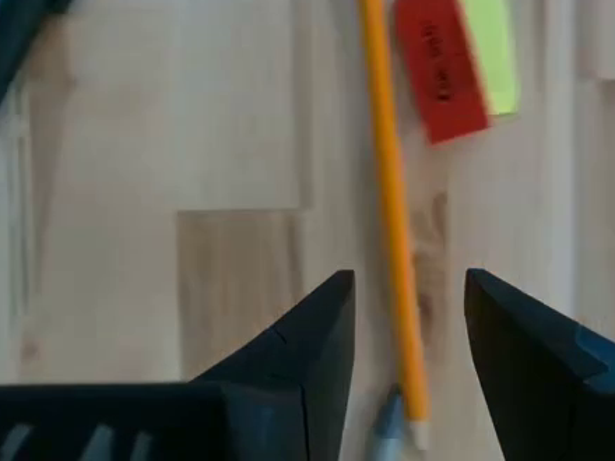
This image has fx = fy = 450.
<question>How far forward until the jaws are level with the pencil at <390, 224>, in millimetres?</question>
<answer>37 millimetres more.</answer>
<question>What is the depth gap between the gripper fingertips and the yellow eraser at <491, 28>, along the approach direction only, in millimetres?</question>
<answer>Something like 61 millimetres.</answer>
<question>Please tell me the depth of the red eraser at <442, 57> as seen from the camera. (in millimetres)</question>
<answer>Estimated at 140 millimetres.</answer>
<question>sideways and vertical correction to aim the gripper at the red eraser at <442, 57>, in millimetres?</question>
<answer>Move 11 millimetres right and 51 millimetres up to align with the red eraser at <442, 57>.</answer>
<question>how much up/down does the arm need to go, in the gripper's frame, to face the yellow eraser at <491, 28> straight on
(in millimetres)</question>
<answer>Shift 60 millimetres up to line up.</answer>
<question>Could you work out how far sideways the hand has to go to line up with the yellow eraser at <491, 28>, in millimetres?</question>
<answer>About 27 millimetres right.</answer>
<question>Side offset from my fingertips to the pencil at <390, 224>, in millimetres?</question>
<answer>Just about 5 millimetres left.</answer>
